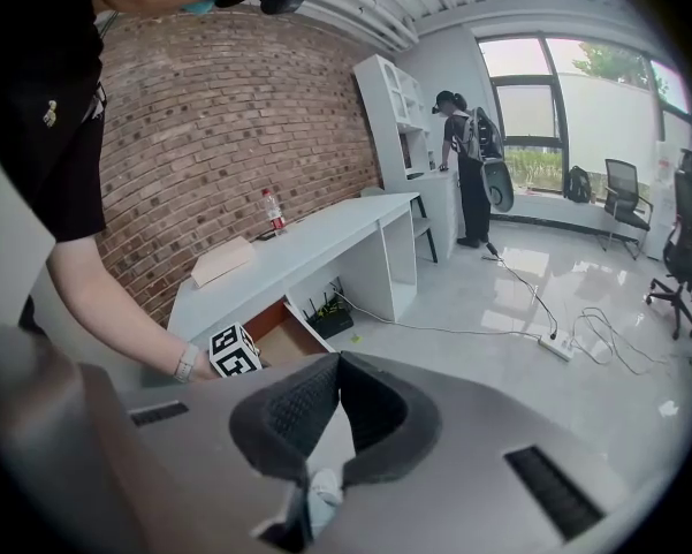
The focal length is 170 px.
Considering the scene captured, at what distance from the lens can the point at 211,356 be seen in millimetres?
224

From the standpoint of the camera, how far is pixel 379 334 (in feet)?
3.484

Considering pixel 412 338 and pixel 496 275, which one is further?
pixel 496 275

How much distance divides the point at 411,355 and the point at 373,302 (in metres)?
0.391

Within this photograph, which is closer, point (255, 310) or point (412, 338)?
point (255, 310)

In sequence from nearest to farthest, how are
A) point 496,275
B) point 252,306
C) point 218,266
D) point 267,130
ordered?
point 252,306 < point 218,266 < point 267,130 < point 496,275

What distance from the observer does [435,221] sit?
53.40 inches

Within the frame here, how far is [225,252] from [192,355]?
1.515 ft

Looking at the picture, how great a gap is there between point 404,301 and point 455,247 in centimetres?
100.1

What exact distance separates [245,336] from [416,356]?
34.59 inches

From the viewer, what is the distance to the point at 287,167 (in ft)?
2.980

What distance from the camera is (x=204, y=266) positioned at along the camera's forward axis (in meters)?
0.498

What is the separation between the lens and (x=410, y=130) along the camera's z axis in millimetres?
1462

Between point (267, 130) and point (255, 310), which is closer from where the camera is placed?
point (255, 310)

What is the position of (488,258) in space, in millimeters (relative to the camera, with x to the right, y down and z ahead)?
(1315, -155, 1349)

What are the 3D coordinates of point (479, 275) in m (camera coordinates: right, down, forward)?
(1.081, 0.001, 1.222)

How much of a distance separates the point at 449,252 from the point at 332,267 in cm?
114.3

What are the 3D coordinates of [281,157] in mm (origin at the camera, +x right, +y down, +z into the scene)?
(-380, -710, 863)

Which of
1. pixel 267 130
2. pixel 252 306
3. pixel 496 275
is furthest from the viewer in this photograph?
pixel 496 275

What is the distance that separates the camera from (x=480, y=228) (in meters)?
1.489

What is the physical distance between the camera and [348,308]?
4.291ft

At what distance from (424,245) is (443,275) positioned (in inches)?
17.01

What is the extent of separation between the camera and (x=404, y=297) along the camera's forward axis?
1.191 m
